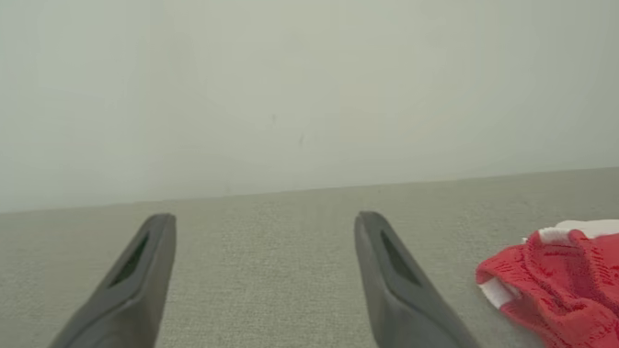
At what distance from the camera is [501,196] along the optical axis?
0.423 metres

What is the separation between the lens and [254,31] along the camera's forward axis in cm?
55.6

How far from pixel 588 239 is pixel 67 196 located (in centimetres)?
68.3

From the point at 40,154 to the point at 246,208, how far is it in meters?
0.411

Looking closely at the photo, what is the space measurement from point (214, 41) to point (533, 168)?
0.447 metres

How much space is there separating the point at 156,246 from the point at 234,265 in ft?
0.883

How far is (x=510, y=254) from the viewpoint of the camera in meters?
0.288

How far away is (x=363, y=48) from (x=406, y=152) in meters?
0.152

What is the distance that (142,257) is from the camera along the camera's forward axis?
0.293 ft

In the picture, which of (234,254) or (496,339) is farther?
(234,254)

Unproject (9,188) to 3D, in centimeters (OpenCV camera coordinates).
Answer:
(-48.2, 2.4, 68.7)

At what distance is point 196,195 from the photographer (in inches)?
26.18

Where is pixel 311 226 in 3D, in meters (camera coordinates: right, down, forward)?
(0.001, 0.046, 0.396)

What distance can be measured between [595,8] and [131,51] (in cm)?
55.9

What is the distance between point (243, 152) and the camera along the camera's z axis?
0.630m

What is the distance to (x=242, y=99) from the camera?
0.595 m

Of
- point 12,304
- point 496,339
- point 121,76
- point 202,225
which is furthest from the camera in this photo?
point 121,76

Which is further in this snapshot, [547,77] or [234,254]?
[547,77]

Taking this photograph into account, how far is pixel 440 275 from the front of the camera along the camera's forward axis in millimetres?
323

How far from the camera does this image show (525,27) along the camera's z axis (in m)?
0.536

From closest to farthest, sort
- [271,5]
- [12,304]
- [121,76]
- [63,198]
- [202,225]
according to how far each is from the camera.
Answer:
[12,304], [202,225], [271,5], [121,76], [63,198]

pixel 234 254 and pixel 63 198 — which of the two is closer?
pixel 234 254

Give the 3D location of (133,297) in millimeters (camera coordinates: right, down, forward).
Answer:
(-32, 23, 80)
